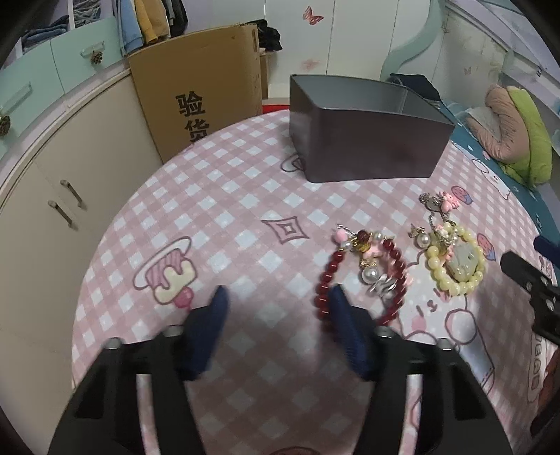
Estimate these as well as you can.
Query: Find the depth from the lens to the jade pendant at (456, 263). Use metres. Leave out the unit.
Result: 0.128
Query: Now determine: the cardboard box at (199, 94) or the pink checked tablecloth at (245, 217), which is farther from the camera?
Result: cardboard box
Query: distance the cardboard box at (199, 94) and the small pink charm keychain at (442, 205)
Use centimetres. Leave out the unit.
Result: 79.4
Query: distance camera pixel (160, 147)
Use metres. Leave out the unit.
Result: 0.818
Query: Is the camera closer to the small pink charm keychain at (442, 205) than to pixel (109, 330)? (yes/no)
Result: no
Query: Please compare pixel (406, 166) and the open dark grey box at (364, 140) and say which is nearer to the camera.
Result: open dark grey box at (364, 140)
